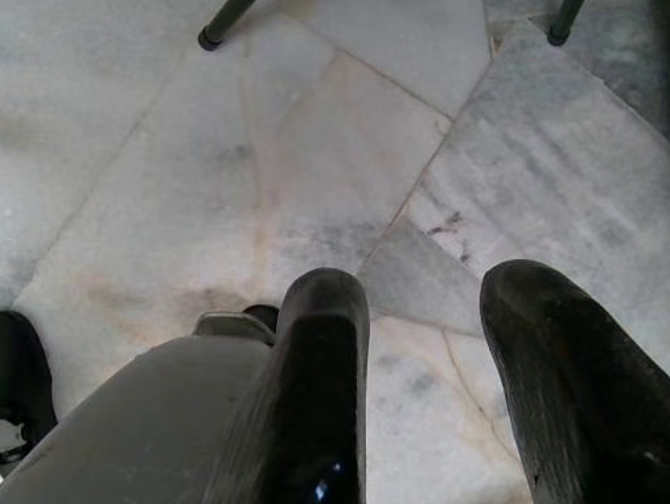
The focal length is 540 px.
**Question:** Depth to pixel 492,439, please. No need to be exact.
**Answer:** 0.63 m.

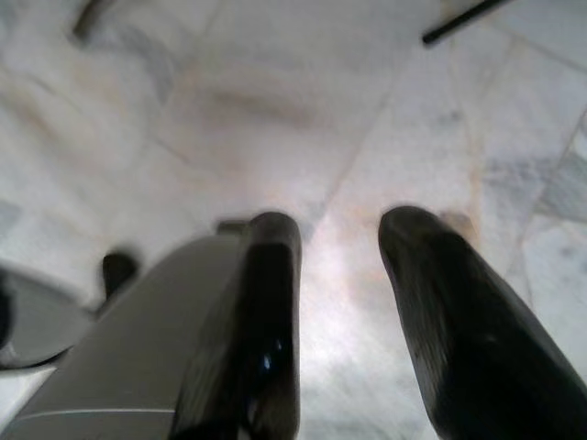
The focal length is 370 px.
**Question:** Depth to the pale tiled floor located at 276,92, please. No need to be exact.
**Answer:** 0.62 m.

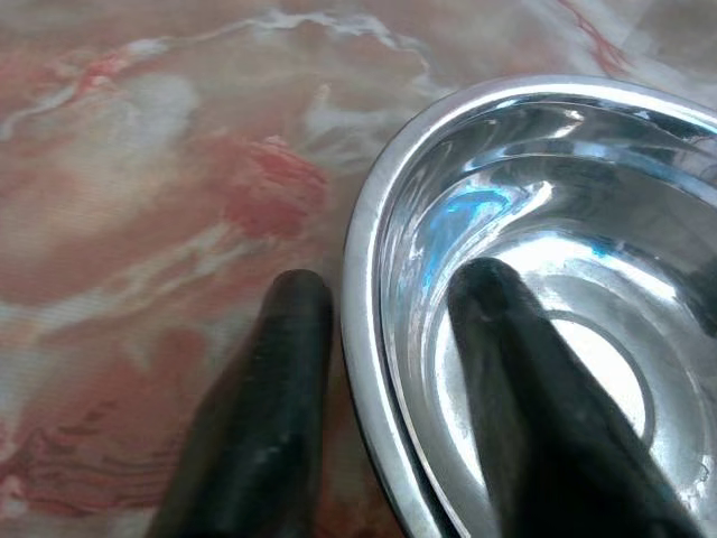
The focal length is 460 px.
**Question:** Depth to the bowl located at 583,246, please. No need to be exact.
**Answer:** 0.16 m.

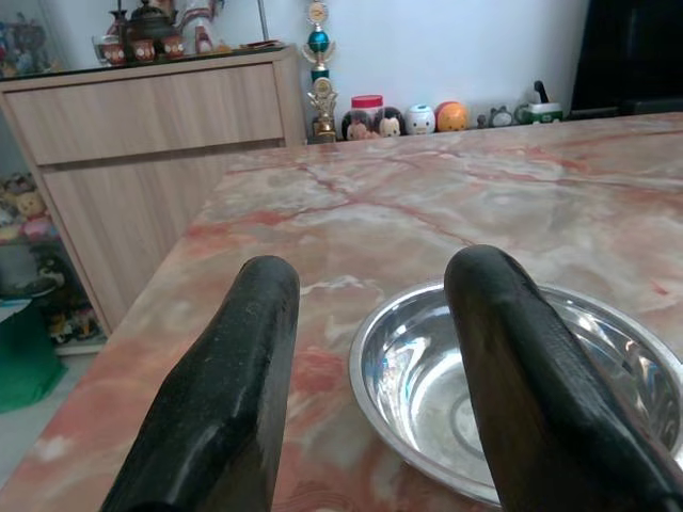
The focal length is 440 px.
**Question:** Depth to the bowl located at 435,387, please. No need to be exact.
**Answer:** 0.24 m.

